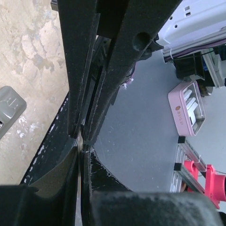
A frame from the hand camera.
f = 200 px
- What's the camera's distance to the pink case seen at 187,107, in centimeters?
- Approx. 80 cm.
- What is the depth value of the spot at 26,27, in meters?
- Approx. 0.36 m.
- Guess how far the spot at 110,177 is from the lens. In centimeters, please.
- Approx. 9 cm.
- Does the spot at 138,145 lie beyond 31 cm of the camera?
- Yes.
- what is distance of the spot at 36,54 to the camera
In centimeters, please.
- Approx. 37 cm.
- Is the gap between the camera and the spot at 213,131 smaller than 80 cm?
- No.
